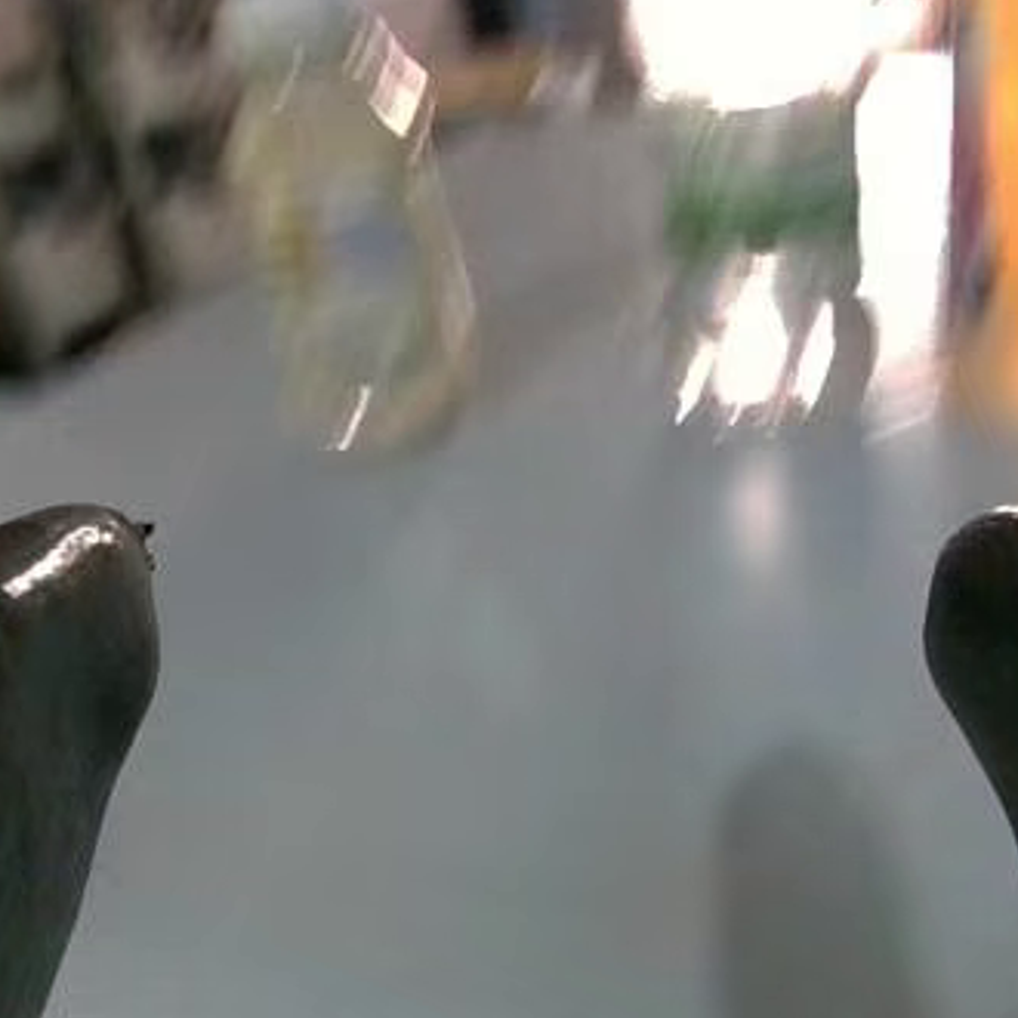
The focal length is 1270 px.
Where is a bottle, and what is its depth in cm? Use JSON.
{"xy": [337, 189], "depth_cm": 34.8}
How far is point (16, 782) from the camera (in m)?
0.075
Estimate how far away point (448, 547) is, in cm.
32.6
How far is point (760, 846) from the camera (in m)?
0.211
